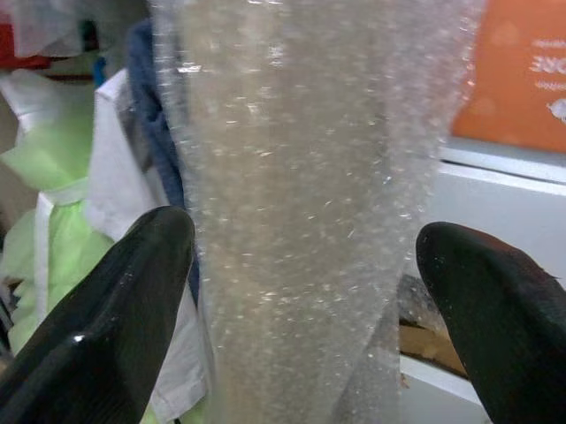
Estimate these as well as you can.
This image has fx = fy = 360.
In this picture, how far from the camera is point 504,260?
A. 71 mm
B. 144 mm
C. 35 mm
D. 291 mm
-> A. 71 mm
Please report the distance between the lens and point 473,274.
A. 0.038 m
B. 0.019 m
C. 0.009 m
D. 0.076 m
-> D. 0.076 m
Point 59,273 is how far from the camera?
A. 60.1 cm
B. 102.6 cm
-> A. 60.1 cm
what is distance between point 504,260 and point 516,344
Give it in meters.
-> 0.016 m.
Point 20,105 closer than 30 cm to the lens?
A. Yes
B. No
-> B. No
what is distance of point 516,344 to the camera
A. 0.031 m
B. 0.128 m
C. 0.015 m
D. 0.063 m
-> D. 0.063 m
